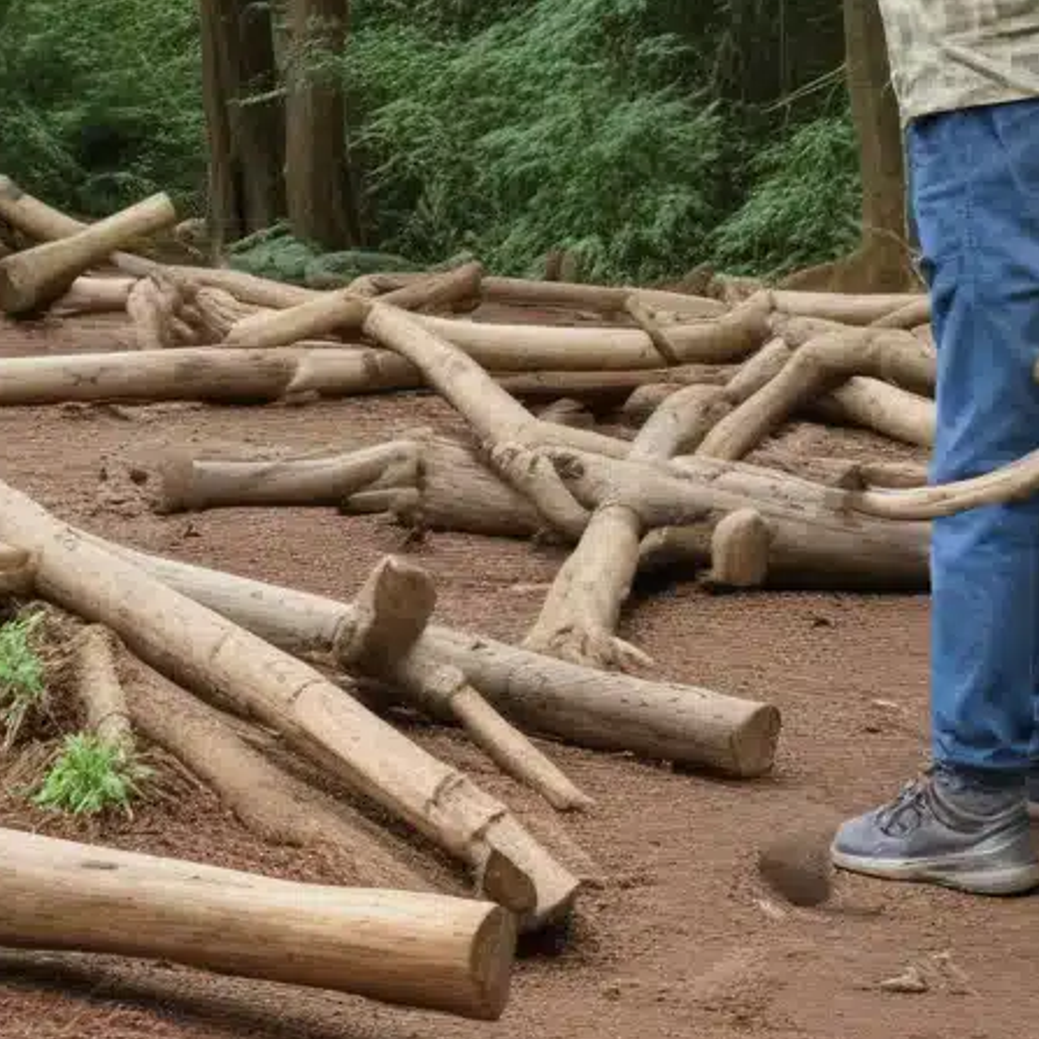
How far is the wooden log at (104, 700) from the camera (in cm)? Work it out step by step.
Opposite edges: (94, 625), (119, 758)
True size ≈ 26.3 cm
Apparent size = √((119 - 94)² + (758 - 625)²) = 135 px
Focal length ≈ 2580 px
Depth = focal length × true size / apparent size = 2580 × 26.3 / 135 = 502.6 cm
